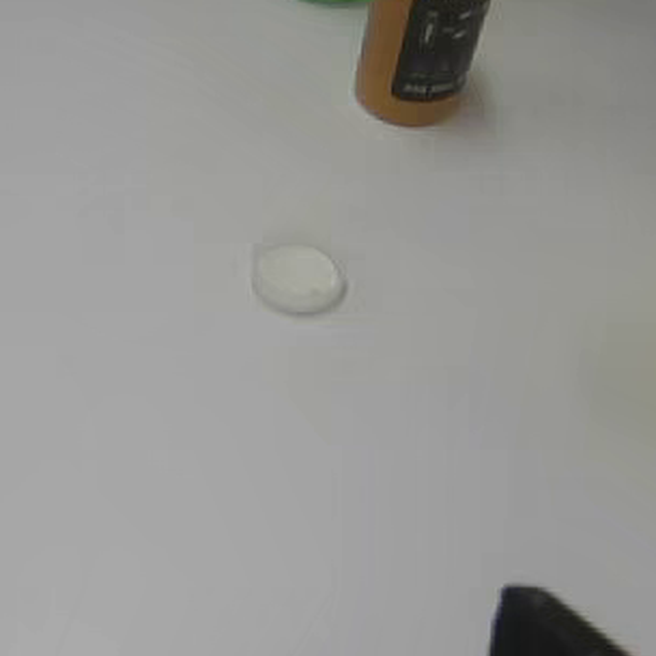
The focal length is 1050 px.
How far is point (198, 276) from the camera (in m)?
0.440
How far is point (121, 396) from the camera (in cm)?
40.1
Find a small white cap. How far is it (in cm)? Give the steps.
Location: (295, 276)
Endpoints: (252, 279), (343, 279)
Apparent size = 343 - 252 = 91 px
Real size: about 3.8 cm
Distance from the camera = focal length * real size / apparent size = 1050 * 3.8 / 91 = 43.8 cm
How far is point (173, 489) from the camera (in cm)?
37.8
